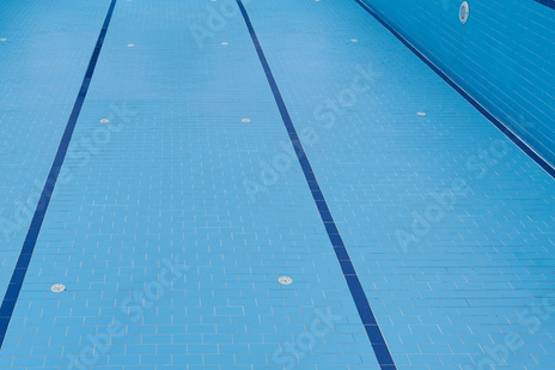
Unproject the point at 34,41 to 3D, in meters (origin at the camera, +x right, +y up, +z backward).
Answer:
(-2.45, 1.45, -6.33)

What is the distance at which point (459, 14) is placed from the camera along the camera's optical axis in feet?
19.8

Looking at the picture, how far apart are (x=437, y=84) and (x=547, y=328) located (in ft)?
10.4

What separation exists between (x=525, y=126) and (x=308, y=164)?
1679 millimetres

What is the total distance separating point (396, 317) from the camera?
313 cm

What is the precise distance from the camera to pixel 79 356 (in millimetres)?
2681

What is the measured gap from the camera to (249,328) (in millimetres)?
2965

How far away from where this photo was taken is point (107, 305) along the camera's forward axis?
2.97 meters

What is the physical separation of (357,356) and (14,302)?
5.07ft

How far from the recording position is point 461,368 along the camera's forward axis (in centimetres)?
288

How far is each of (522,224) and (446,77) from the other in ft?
8.20

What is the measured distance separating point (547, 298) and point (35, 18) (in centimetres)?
591

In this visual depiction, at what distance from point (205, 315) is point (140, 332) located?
31 cm

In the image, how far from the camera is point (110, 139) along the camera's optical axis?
4514mm

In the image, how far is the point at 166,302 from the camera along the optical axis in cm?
304

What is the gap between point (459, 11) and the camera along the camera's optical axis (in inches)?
238

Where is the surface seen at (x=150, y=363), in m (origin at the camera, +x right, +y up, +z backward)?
(-0.53, -0.74, -2.70)

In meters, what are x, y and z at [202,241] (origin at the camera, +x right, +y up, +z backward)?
(-0.41, -0.30, -3.52)
